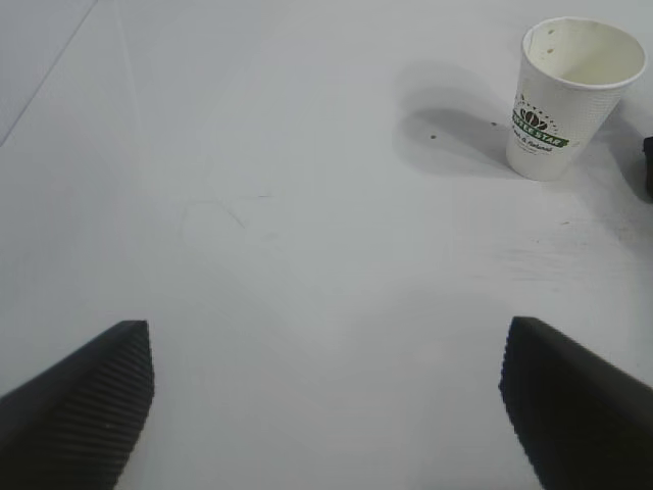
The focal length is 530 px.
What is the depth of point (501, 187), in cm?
46.0
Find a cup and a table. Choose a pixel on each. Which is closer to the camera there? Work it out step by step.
Cup: at (566, 97), depth ~ 37.8 cm
Table: at (306, 204), depth ~ 45.5 cm
Depths: 37.8 < 45.5
Closer to the camera: cup
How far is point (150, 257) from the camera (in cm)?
42.7
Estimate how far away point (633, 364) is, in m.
0.365
